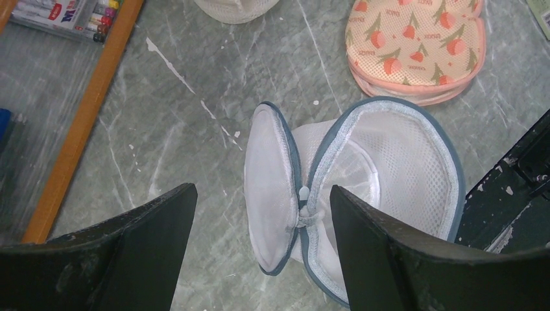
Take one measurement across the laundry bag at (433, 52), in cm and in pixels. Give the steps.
Actual size ≈ 18.4 cm
Opposite edges: (347, 52), (484, 52)
Size in the image = 484 − 347 = 137 px
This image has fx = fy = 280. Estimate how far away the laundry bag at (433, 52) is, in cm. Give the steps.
Depth = focal length × actual size / size in the image = 280 × 18.4 / 137 = 37.6 cm
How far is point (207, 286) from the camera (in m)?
0.318
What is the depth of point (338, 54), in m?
0.388
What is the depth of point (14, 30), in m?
0.346
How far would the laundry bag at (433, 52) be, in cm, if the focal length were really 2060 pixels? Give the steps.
Depth = focal length × actual size / size in the image = 2060 × 18.4 / 137 = 276.7 cm
